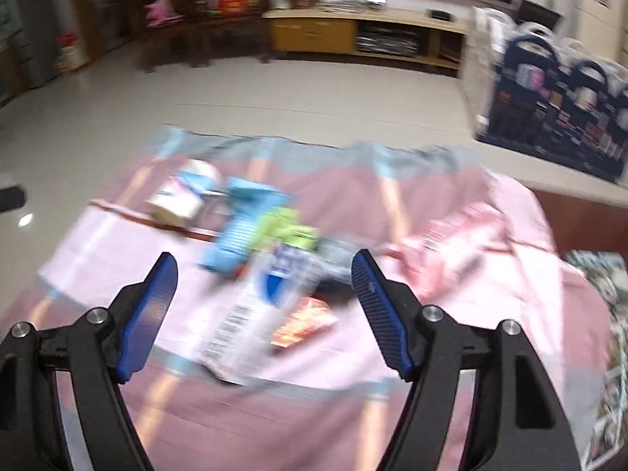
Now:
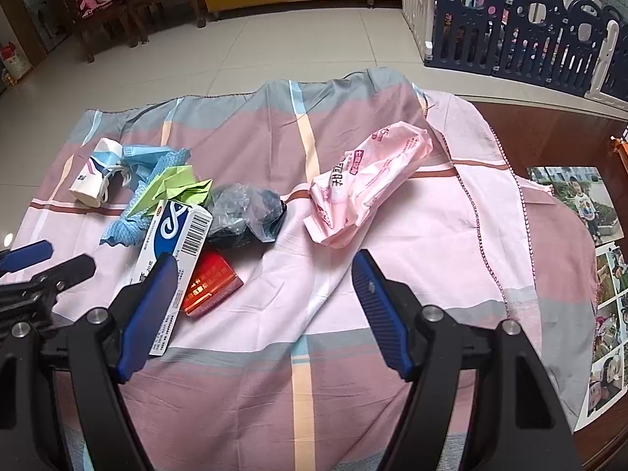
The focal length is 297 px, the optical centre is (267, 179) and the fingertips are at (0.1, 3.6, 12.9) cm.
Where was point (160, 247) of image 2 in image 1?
[262, 283]
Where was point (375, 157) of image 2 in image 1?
[461, 230]
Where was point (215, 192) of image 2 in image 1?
[319, 239]
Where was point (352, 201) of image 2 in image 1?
[442, 267]
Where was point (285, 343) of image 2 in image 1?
[367, 383]
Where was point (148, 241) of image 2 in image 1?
[249, 274]
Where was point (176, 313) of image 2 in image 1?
[262, 345]
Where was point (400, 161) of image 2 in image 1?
[481, 237]
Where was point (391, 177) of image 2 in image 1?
[471, 250]
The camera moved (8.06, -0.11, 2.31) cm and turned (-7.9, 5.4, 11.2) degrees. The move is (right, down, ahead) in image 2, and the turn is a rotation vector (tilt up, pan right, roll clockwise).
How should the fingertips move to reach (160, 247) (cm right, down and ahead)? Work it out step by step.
Match in image 1: (262, 283)
Lens distortion: too large to triangulate
Depth ≈ 23.3 cm
Right of the camera ≈ -9.1 cm
Down from the camera ≈ 5.7 cm
Offset = (right, down, depth) - fingertips = (-9.1, 5.7, 23.3) - (0.1, 3.6, 12.9) = (-9.2, 2.1, 10.4) cm
If I closed now, would that point be between the fingertips? no
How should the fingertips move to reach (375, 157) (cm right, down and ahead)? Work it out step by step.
Match in image 1: (461, 230)
Lens distortion: too large to triangulate
Depth ≈ 24.6 cm
Right of the camera ≈ 9.4 cm
Down from the camera ≈ -1.9 cm
Offset = (right, down, depth) - fingertips = (9.4, -1.9, 24.6) - (0.1, 3.6, 12.9) = (9.3, -5.5, 11.7) cm
If I closed now, would that point be between the fingertips? no
